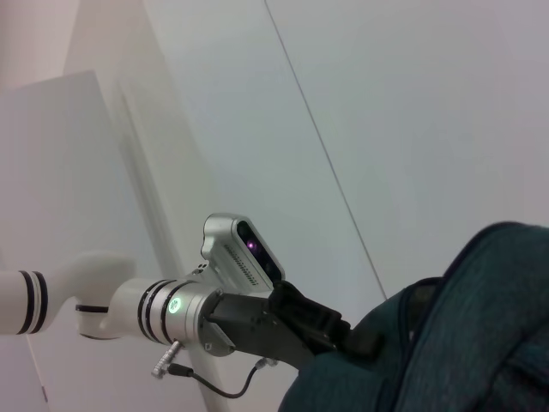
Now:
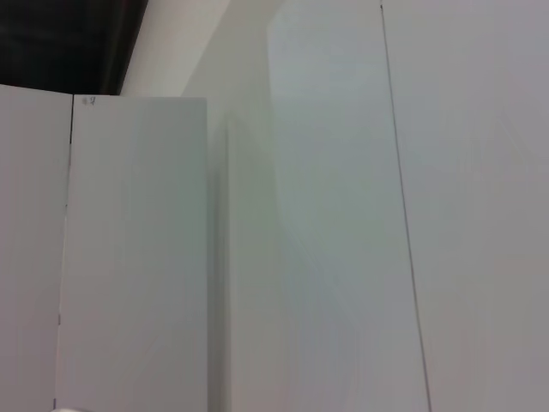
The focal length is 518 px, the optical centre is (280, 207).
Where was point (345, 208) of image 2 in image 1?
[259, 123]
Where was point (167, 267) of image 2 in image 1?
[111, 233]
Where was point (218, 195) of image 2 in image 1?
[137, 154]
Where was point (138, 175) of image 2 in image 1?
[53, 157]
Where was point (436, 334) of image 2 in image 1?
[356, 194]
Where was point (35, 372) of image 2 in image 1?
[17, 363]
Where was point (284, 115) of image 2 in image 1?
[181, 60]
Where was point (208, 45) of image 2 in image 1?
[80, 14]
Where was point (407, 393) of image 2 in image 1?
[347, 248]
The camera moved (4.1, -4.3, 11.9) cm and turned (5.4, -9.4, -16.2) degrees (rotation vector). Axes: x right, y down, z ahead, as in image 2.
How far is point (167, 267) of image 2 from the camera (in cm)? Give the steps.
Same point in image 1: (111, 233)
Lens distortion: small
Without the rotation = (111, 233) rotated by (-5.4, 9.4, 16.2) degrees = (192, 245)
Shift in x = 192 − 167 = 25 px
Pixels from centre = 192 − 280 = -88 px
Depth = (focal length × move right − pixels from centre × move ahead) / shift = (518 × 4.1 − (-88) × 11.9) / 25 = (2123.8 − (-1047.2)) / 25 = 3171 / 25 = 126.8 cm
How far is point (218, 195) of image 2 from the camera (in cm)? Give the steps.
Same point in image 1: (137, 154)
Lens distortion: small
Without the rotation = (137, 154) rotated by (-5.4, 9.4, 16.2) degrees = (238, 179)
Shift in x = 238 − 218 = 20 px
Pixels from centre = 238 − 280 = -42 px
Depth = (focal length × move right − pixels from centre × move ahead) / shift = (518 × 4.1 − (-42) × 11.9) / 20 = (2123.8 − (-499.8)) / 20 = 2623.6 / 20 = 131.2 cm
